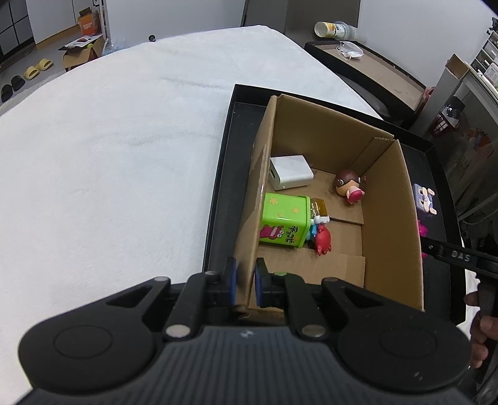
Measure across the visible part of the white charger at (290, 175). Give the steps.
Physical size ≈ 3.8 cm
Edges: (289, 155), (292, 188)
Size in the image = √((292 − 289)² + (188 − 155)²) = 33 px
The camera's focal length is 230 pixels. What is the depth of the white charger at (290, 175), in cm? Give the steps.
Distance from the camera = focal length × physical size ÷ size in the image = 230 × 3.8 ÷ 33 = 26.5 cm
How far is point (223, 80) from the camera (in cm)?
36.5
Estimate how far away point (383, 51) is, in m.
0.649
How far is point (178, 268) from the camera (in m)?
0.218
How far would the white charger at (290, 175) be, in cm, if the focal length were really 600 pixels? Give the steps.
Distance from the camera = focal length × physical size ÷ size in the image = 600 × 3.8 ÷ 33 = 69.1 cm
